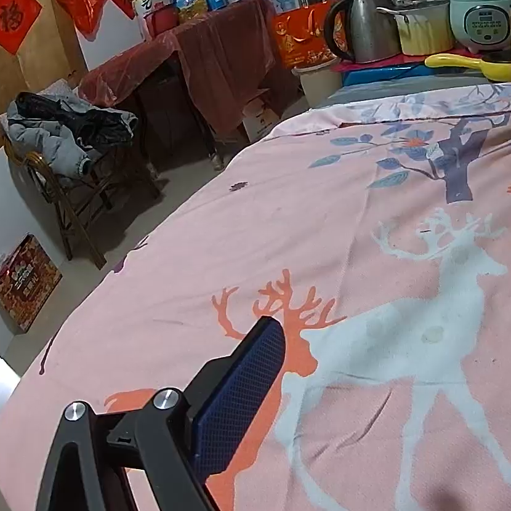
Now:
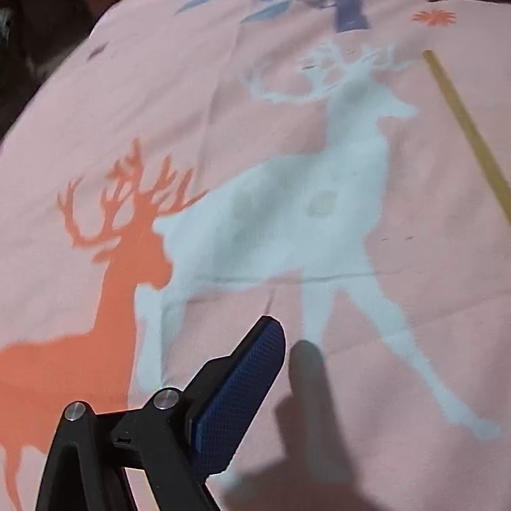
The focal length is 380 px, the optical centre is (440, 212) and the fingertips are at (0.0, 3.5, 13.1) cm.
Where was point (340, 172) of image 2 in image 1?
[447, 314]
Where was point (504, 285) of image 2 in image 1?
out of view
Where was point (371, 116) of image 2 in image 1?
[472, 274]
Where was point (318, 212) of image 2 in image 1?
[429, 340]
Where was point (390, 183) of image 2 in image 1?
[483, 323]
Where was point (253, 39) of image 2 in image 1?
[380, 203]
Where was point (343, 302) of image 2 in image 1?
[441, 399]
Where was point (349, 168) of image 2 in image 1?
[454, 311]
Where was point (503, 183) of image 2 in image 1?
out of view
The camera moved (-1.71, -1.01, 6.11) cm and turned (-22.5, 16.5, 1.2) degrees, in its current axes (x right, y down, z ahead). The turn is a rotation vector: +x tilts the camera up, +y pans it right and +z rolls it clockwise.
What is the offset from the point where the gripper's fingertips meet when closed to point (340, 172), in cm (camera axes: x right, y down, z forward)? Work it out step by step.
In image 1: (447, 314)
Lens distortion: too large to triangulate
Depth by eye ≈ 16.2 cm
Right of the camera = (x − centre x) × depth / focal length = (340 − 440) × 16.2 / 380 = -4.3 cm
Down from the camera = (y − centre y) × depth / focal length = (172 − 212) × 16.2 / 380 = -1.7 cm
From the fingertips = (right, down, depth) − fingertips = (-4.3, -1.7, 16.2) − (0.0, 3.5, 13.1) = (-4.3, -5.2, 3.1) cm
Between the fingers? no
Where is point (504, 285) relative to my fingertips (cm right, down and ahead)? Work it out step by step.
In image 1: out of view, so can't triangulate
Depth by eye ≈ 13.9 cm
Right of the camera = (x − centre x) × depth / focal length = (504 − 440) × 13.9 / 380 = 2.3 cm
Down from the camera = (y − centre y) × depth / focal length = (285 − 212) × 13.9 / 380 = 2.7 cm
From the fingertips = (right, down, depth) − fingertips = (2.3, 2.7, 13.9) − (0.0, 3.5, 13.1) = (2.3, -0.8, 0.8) cm
Between the fingers? maybe
